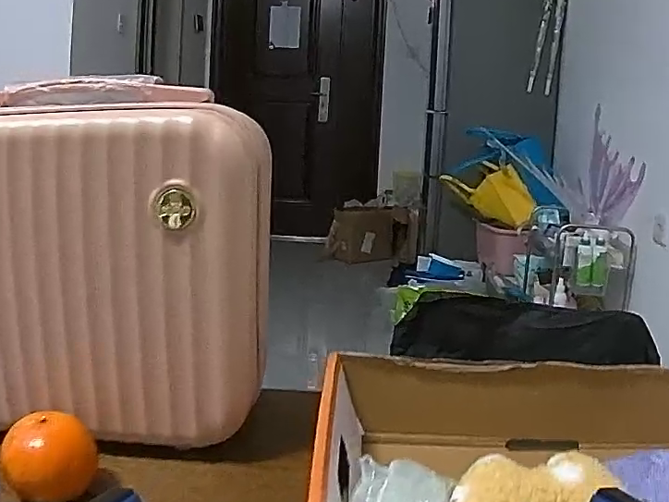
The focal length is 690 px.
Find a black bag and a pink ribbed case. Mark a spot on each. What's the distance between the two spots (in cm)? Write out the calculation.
Black bag: at (444, 325), depth ≈ 126.0 cm
Pink ribbed case: at (29, 275), depth ≈ 41.7 cm
Difference in the image plane ≈ 36.6 cm
Depth difference = 126.0 - 41.7 = 84.3 cm
Total distance = √(difference in the image plane² + depth difference²) = √(36.6² + 84.3²) = 91.9 cm
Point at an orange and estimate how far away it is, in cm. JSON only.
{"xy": [49, 450], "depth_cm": 38.3}
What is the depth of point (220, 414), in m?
0.454
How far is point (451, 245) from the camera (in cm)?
306.0
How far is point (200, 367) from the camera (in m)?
0.441
